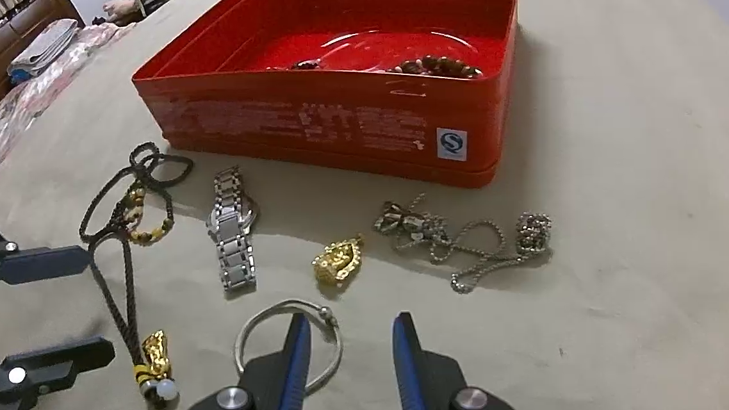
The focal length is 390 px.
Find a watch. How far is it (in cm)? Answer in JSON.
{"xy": [234, 211], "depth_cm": 21.7}
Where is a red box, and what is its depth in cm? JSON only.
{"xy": [223, 89], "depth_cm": 20.9}
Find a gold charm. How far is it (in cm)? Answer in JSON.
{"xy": [337, 262], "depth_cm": 18.4}
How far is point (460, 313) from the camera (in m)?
0.164
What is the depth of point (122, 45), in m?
0.507
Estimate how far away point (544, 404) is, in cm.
13.2
